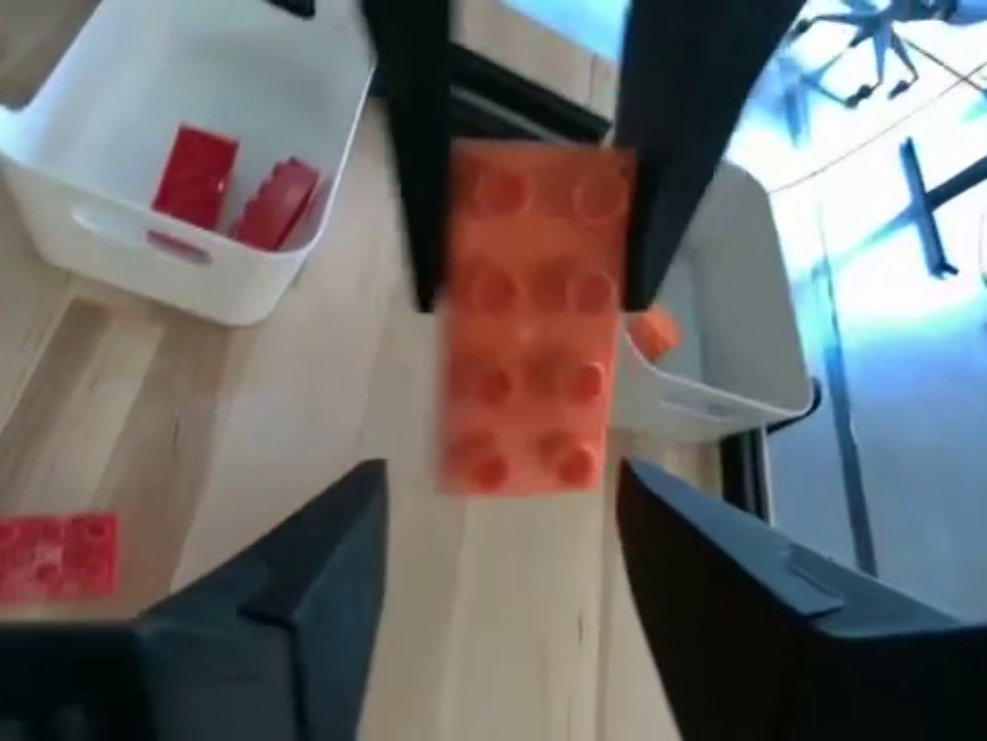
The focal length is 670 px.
If the orange block @ <541, 194> were turned to face away from the red block @ <3, 558>, which way would it face in the image, left or right?
right
Subtracting the camera distance of the orange block @ <541, 194> from that of the red block @ <3, 558>, is the result positive or negative?
positive
To give the orange block @ <541, 194> more sideways clearance from the red block @ <3, 558>, which way should the orange block @ <541, 194> be slid in the image, left or right?
right
Suppose a depth sensor's output is colored so far things are bright and near things are dark. Which of the orange block @ <541, 194> or the red block @ <3, 558> shows up darker?
the orange block
